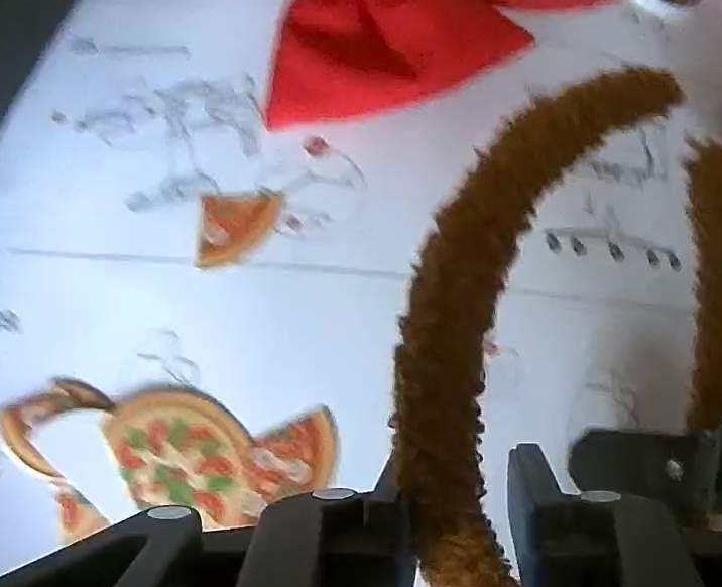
Input: Depth of the point at pixel (x=364, y=1) from the viewer? [meters]
Output: 0.245
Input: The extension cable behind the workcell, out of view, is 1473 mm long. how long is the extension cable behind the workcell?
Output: 1473 mm
Input: Determine whether the spot at pixel (x=586, y=250) is positioned farther from the camera than the spot at pixel (x=669, y=517). Return a boolean.
Output: True
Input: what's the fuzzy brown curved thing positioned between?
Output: It's between the two black gripper fingers.
Input: Find the real distance, not the image one, between the spot at pixel (x=272, y=543) and the point at pixel (x=364, y=1). [meters]
Output: 0.203
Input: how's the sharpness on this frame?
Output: It's soft and a bit blurry, with the faint sketch lines hard to make out.
Input: what is distance between the point at pixel (x=241, y=305) and the spot at pixel (x=467, y=103)
[meters]
Output: 0.108
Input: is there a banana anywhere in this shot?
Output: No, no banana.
